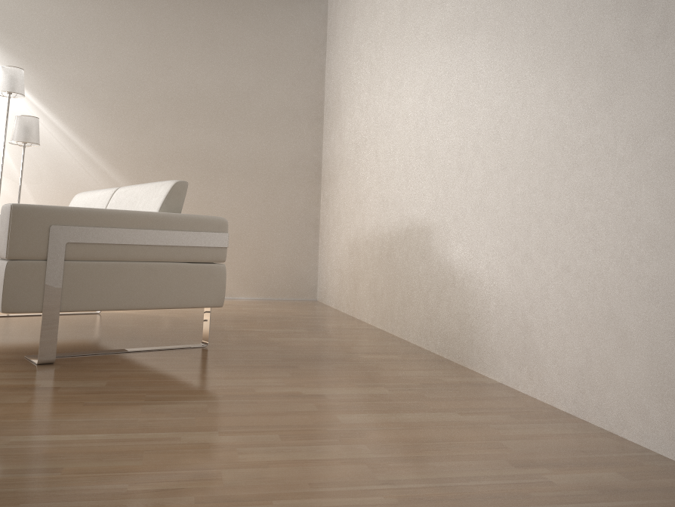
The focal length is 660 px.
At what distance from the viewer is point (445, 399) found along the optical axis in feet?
7.15

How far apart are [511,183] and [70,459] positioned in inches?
65.3

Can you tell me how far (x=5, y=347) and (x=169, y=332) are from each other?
820mm

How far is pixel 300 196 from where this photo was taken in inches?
224

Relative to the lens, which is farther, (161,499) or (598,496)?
(598,496)

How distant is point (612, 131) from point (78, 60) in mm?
4654

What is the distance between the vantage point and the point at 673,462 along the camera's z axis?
163 cm

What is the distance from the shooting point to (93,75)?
17.3 ft

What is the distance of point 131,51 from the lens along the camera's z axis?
5.34 metres

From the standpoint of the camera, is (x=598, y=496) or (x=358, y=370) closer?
(x=598, y=496)

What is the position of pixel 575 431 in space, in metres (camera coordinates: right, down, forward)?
(0.63, 0.47, 1.86)

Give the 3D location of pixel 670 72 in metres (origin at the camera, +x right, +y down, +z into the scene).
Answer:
(0.82, -0.44, 1.60)

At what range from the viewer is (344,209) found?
4.87m

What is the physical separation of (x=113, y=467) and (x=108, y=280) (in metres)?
1.29

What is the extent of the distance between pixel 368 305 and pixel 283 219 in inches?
68.1

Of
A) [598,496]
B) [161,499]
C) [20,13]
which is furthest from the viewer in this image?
[20,13]

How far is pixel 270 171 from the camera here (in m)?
5.63

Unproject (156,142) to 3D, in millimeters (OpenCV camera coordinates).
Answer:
(-1505, -918, 5408)

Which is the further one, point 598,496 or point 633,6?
point 633,6

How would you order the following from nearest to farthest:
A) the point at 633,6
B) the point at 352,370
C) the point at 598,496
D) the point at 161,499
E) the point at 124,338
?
the point at 161,499
the point at 598,496
the point at 633,6
the point at 352,370
the point at 124,338

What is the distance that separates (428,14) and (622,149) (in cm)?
175

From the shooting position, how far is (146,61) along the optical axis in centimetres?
537

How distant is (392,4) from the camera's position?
3.82 metres
